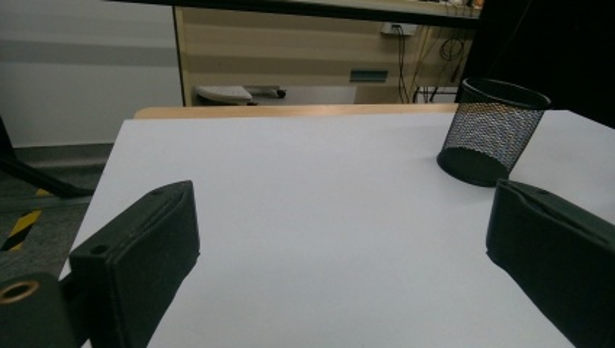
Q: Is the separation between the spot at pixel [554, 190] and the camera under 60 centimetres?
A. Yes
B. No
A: A
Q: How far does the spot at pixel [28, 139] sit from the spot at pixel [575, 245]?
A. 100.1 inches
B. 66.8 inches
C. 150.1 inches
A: B
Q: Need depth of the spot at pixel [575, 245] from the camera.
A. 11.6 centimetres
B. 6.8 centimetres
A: B
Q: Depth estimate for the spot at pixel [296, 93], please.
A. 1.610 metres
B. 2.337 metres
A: B
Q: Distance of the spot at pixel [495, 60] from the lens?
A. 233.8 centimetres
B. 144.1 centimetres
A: B
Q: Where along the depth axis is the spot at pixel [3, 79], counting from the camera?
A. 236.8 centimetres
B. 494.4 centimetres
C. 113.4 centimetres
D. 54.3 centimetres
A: C
